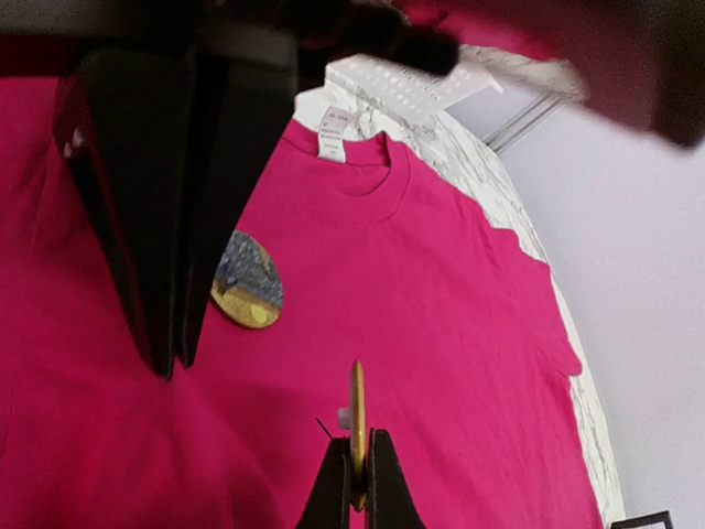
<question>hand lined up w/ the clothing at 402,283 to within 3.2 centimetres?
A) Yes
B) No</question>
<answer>B)</answer>
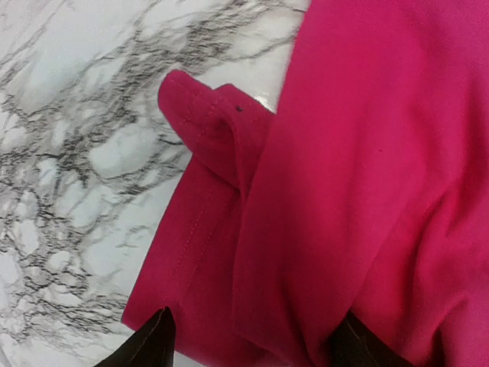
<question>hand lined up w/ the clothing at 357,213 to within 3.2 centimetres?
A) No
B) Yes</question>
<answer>A)</answer>
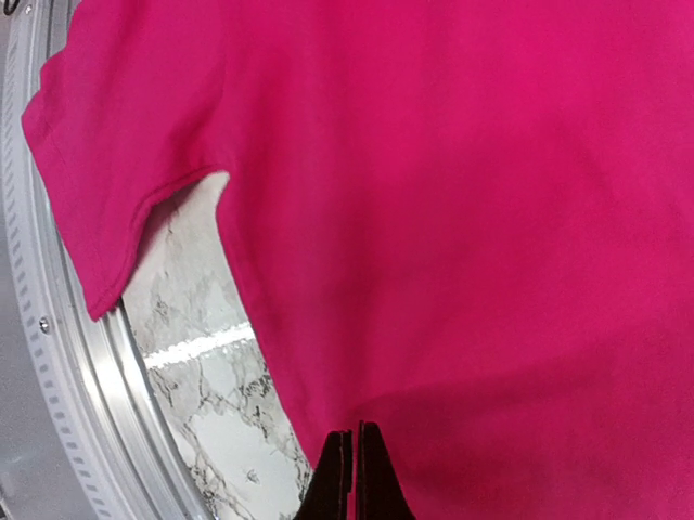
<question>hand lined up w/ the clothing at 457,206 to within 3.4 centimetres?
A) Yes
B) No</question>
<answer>B)</answer>
